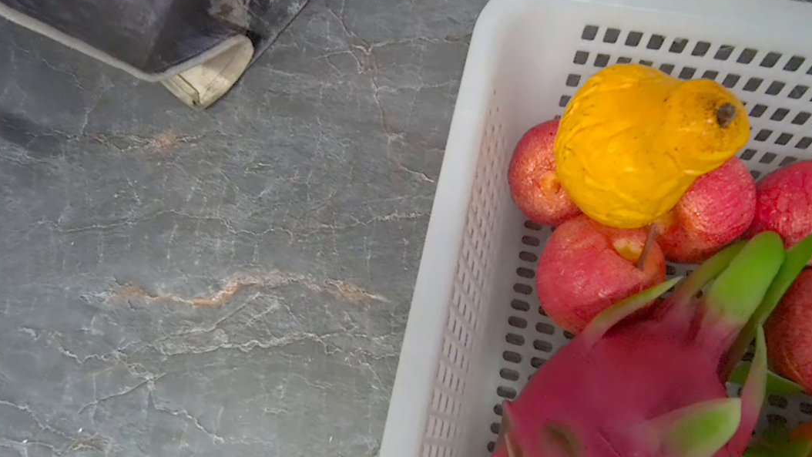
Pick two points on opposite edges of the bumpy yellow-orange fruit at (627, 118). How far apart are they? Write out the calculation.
Real size ~ 6.2 cm
Opposite edges: (591, 77), (689, 188)
Apparent size = sqrt((689 - 591)**2 + (188 - 77)**2) = 148 px
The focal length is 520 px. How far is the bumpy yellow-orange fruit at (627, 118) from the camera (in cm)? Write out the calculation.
Distance = focal length * real size / apparent size = 520 * 6.2 / 148 = 21.8 cm
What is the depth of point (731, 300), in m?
0.230
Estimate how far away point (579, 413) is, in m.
0.204
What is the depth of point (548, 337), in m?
0.296
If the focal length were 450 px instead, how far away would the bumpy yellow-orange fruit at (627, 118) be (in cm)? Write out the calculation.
Distance = focal length * real size / apparent size = 450 * 6.2 / 148 = 18.9 cm
